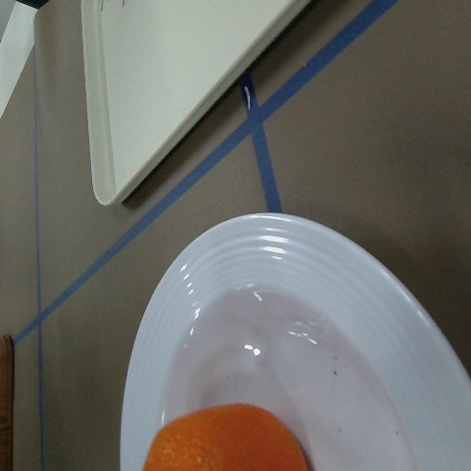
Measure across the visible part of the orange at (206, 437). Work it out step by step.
True size ≈ 6.1 cm
Endpoints: (154, 437), (294, 437)
Size in the image = 294 − 154 = 140 px
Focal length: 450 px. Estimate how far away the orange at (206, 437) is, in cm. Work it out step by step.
Distance = focal length × true size / size in the image = 450 × 6.1 / 140 = 19.6 cm
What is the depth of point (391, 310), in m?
0.14
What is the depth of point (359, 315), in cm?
15.2
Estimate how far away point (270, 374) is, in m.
0.20
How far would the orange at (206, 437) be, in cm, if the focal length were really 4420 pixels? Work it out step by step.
Distance = focal length × true size / size in the image = 4420 × 6.1 / 140 = 192.6 cm
